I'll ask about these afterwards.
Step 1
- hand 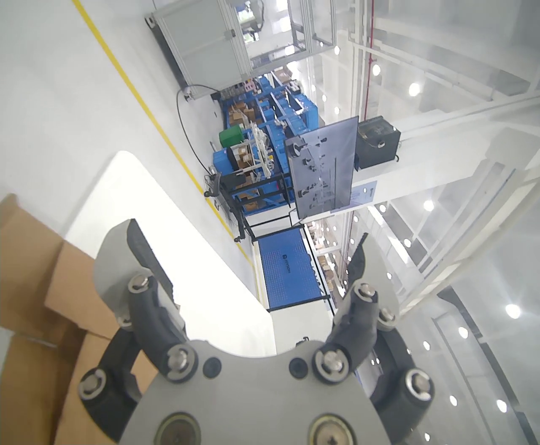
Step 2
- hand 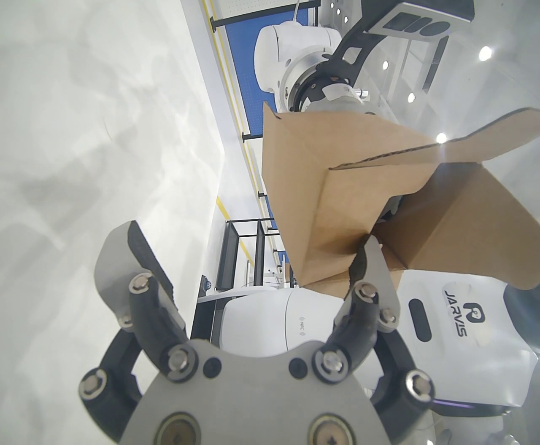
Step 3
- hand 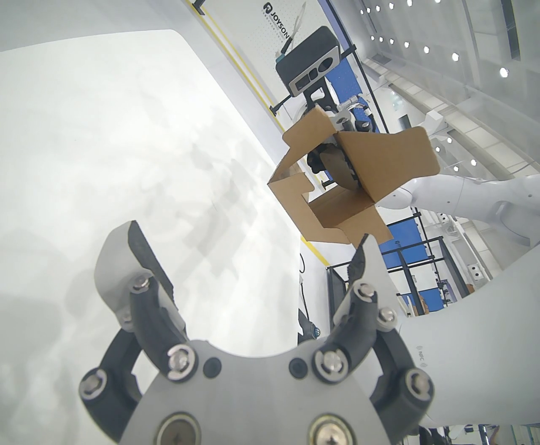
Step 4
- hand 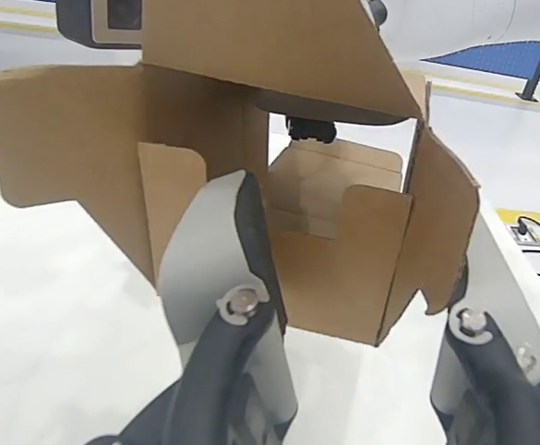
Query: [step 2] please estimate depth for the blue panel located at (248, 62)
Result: 2.41 m
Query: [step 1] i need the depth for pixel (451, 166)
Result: 3.32 m
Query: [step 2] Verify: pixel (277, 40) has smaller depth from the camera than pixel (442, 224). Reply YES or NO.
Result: NO
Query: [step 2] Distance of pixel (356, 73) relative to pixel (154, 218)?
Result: 0.29 m
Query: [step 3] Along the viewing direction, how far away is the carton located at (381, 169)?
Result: 0.16 m
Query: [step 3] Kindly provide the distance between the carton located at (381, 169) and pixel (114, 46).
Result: 0.41 m
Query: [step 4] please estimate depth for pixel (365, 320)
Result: 0.15 m
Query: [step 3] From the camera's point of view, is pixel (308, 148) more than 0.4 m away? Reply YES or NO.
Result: NO
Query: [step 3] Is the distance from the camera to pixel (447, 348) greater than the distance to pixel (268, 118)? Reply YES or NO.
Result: NO
